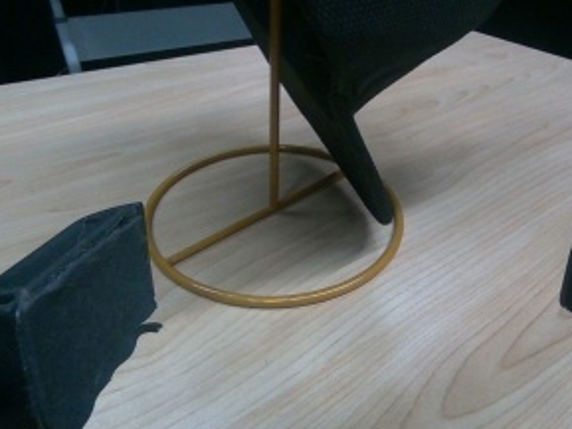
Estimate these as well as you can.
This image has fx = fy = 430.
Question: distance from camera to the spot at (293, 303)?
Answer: 0.212 meters

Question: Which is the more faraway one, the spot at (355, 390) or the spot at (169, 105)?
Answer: the spot at (169, 105)

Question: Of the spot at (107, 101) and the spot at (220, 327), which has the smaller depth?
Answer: the spot at (220, 327)

